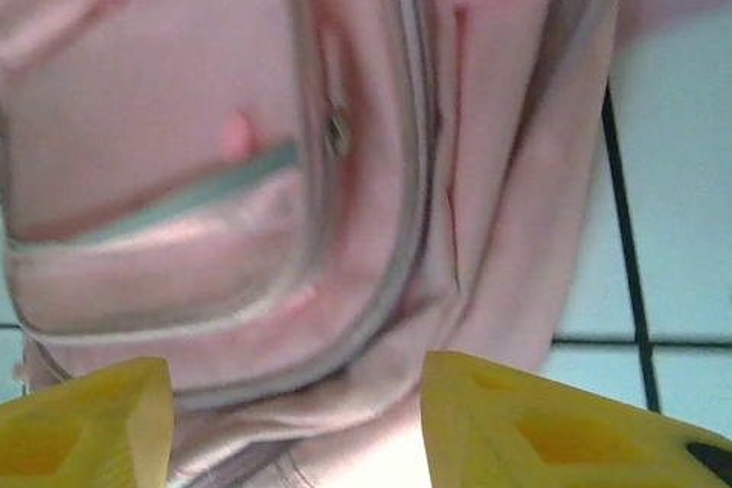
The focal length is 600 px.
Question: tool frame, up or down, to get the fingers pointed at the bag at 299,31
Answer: up

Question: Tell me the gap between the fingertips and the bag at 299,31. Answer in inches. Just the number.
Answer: 5.5

